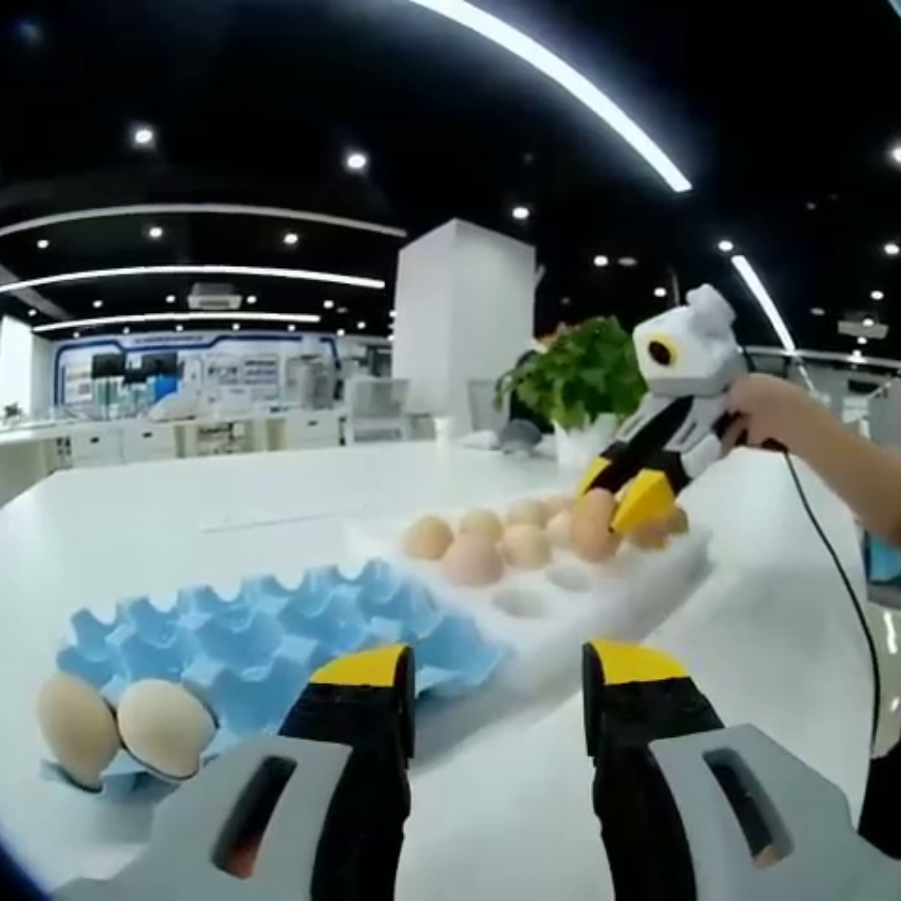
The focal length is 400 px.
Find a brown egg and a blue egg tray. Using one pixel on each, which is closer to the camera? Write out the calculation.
Brown egg: pixel (472, 564), depth ≈ 25.9 cm
Blue egg tray: pixel (243, 652), depth ≈ 16.0 cm
Depths: 16.0 < 25.9
Closer: blue egg tray
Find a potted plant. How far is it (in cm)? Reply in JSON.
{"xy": [584, 383], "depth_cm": 76.8}
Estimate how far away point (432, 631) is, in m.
0.205
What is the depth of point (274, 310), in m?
5.127
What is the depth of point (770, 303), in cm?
415.6
